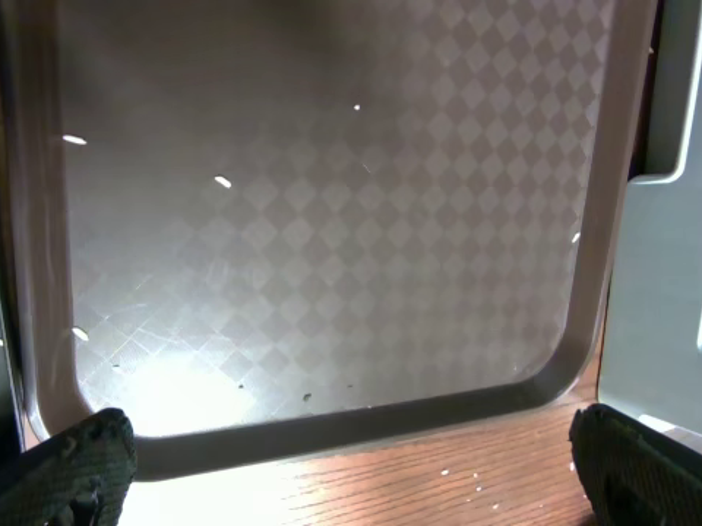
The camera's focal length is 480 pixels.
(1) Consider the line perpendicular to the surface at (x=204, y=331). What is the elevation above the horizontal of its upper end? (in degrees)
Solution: 89
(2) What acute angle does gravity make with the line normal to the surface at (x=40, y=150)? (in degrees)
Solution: 27
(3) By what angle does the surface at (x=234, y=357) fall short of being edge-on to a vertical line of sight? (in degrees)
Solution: 90
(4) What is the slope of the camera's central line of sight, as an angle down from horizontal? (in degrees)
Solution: 62
